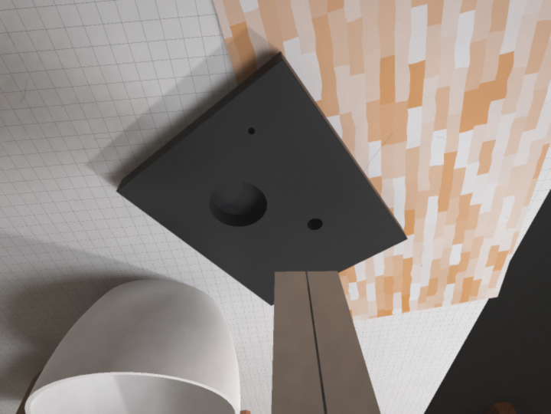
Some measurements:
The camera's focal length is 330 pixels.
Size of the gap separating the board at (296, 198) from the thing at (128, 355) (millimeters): 40
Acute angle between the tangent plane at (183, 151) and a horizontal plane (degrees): 0
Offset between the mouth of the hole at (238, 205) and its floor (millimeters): 14
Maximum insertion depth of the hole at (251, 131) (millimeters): 7
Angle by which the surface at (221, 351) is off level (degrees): 83
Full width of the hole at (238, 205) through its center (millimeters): 42
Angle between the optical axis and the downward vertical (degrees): 39
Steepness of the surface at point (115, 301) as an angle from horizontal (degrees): 73
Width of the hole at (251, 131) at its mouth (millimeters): 4
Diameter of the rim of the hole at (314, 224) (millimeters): 12
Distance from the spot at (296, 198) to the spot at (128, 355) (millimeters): 163
